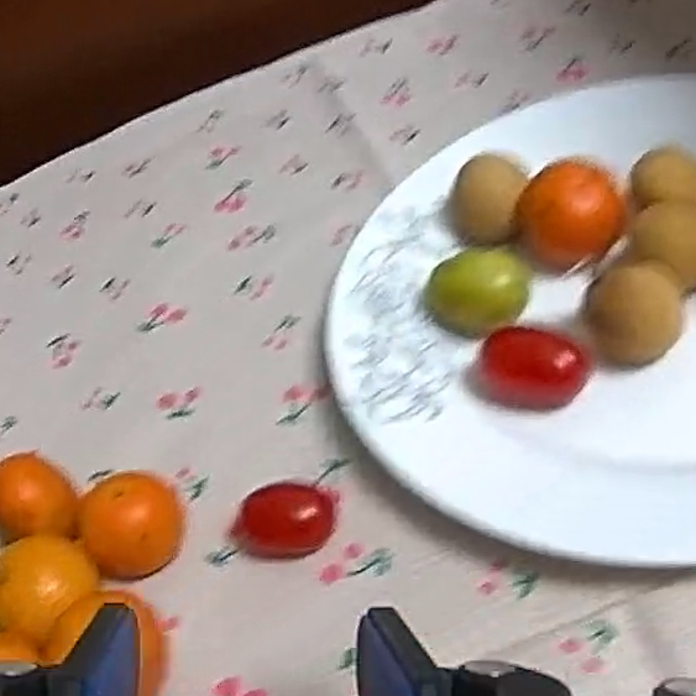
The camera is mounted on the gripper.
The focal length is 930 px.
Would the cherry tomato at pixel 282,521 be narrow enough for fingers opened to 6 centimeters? yes
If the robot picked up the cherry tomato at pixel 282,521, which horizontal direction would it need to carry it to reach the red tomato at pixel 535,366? right
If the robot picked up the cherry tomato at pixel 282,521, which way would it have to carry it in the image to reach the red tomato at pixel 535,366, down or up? up
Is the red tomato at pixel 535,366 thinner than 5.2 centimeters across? yes
